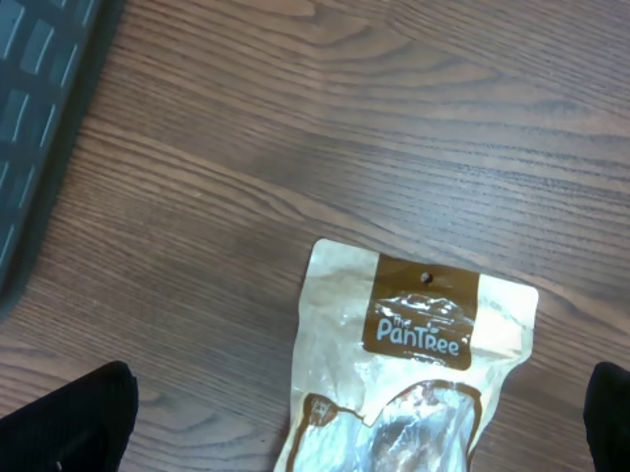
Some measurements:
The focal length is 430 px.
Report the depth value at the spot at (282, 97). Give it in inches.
Its depth is about 11.4 in.

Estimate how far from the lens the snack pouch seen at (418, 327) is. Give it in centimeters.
Maybe 26.3 cm.

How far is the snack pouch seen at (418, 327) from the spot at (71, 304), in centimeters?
Close to 23.5 cm.

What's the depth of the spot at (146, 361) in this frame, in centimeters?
30.3 cm.

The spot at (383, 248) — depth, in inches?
Maybe 11.2 in.

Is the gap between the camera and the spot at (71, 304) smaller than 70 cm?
yes

